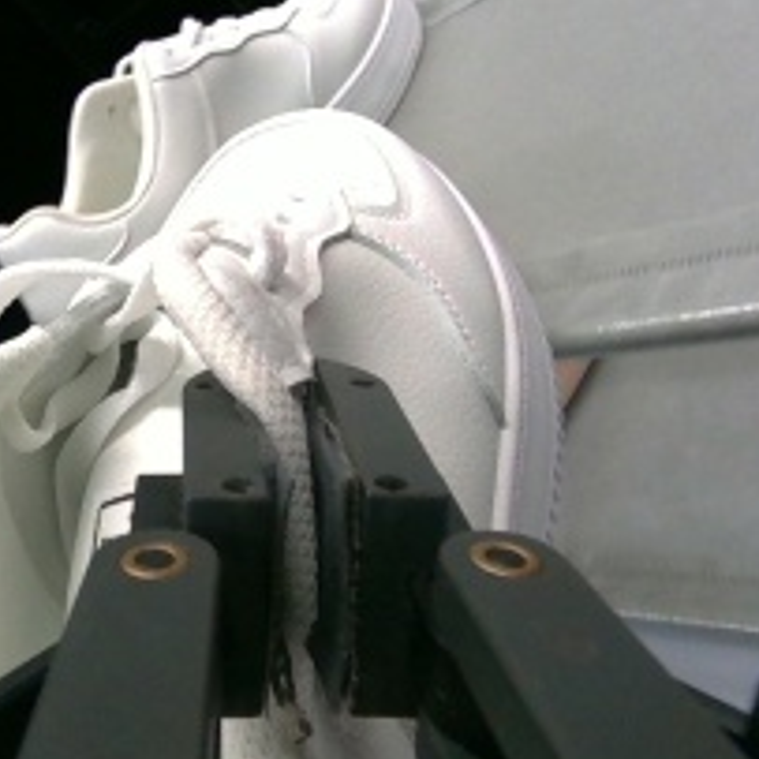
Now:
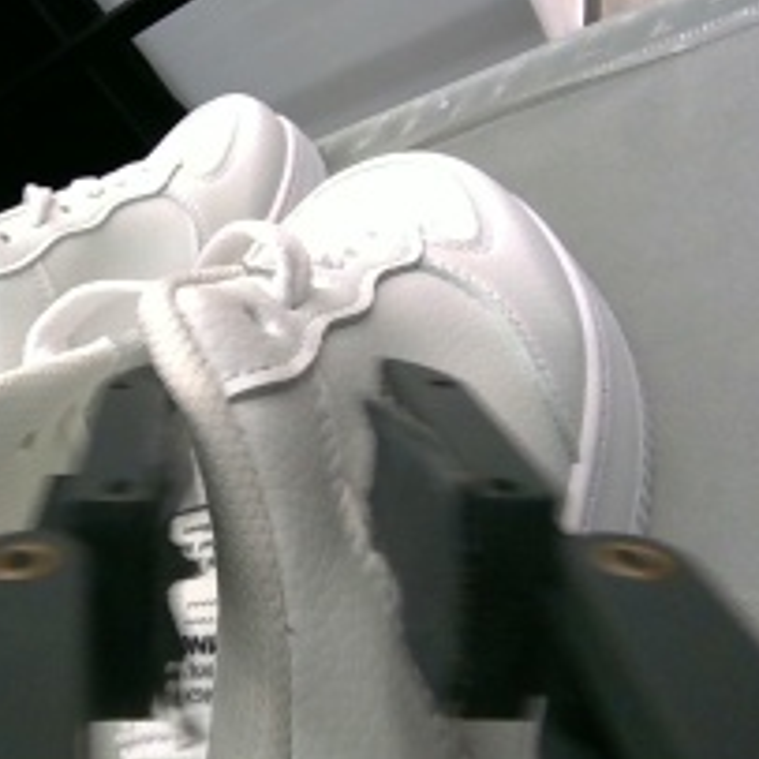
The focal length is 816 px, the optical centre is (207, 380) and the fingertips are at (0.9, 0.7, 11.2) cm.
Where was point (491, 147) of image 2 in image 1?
out of view
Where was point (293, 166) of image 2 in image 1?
[390, 13]
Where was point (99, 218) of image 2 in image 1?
[236, 44]
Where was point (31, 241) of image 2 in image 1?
[188, 55]
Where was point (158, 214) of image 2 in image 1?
[280, 45]
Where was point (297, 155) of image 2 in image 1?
[394, 5]
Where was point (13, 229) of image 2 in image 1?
[175, 48]
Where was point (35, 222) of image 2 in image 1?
[191, 44]
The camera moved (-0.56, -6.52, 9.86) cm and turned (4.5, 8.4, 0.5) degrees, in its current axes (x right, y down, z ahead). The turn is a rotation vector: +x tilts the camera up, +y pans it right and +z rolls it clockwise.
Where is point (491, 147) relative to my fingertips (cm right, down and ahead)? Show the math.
Match in image 1: out of view, so can't triangulate
Estimated depth ≈ 29.0 cm
Right of the camera = (x − centre x) × depth / focal length = (491 − 207) × 29.0 / 816 = 10.1 cm
Down from the camera = (y − centre y) × depth / focal length = (147 − 380) × 29.0 / 816 = -8.3 cm
From the fingertips = (right, down, depth) − fingertips = (10.1, -8.3, 29.0) − (0.9, 0.7, 11.2) = (9.2, -9.0, 17.8) cm
Would the fingertips close on that exact spot? no
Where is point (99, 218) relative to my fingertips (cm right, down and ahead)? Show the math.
Match in image 1: (236, 44)
Lens distortion: small
Without the rotation = (236, 44) rotated by (-4.5, -8.4, -0.5) degrees = (114, 115)
Shift in y = 115 − 218 = -103 px
Pixels from centre = 115 − 380 = -265 px
Depth = (focal length × move down − pixels from centre × move ahead) / shift = (816 × (-6.52) − (-265) × 9.86) / (-103) = (-5320.32 − (-2612.9)) / (-103) = -2707.42 / (-103) = 26.3 cm
Right of the camera = (x − centre x) × depth / focal length = (99 − 207) × 26.3 / 816 = -3.5 cm
Down from the camera = (y − centre y) × depth / focal length = (218 − 380) × 26.3 / 816 = -5.2 cm
From the fingertips = (right, down, depth) − fingertips = (-3.5, -5.2, 26.3) − (0.9, 0.7, 11.2) = (-4.4, -5.9, 15.1) cm
Would the fingertips close on that exact spot? no
